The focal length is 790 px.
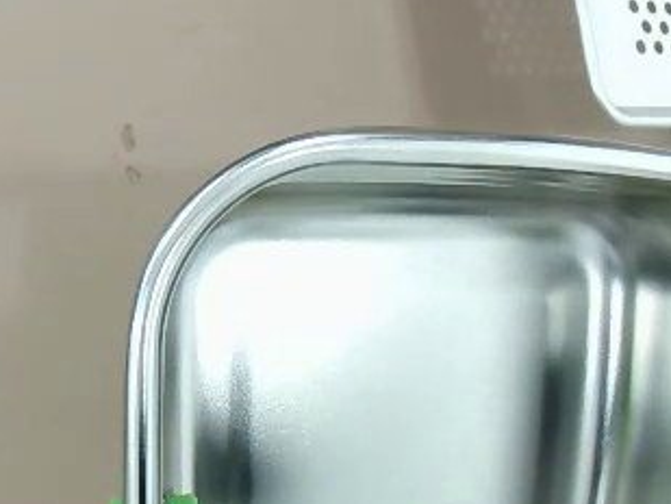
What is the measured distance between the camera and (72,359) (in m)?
0.286

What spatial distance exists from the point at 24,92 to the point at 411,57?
0.508ft

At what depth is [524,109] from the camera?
1.092 feet

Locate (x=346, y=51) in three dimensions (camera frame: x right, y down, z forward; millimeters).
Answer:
(6, -81, 314)

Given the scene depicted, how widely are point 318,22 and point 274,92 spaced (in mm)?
35

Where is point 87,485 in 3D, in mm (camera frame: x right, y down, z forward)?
(-95, 91, 287)

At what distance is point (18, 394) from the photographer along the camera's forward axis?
281mm

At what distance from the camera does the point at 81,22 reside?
288mm

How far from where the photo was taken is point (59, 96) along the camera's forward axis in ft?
0.938

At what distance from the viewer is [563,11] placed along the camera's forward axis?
0.339 m

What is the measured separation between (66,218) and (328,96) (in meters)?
0.113

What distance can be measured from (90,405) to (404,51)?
190mm

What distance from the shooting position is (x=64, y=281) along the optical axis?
11.25 inches

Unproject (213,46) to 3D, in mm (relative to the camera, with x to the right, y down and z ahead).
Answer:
(-46, -81, 301)

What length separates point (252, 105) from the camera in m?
0.304

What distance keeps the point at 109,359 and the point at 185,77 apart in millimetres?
113

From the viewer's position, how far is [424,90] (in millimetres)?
322
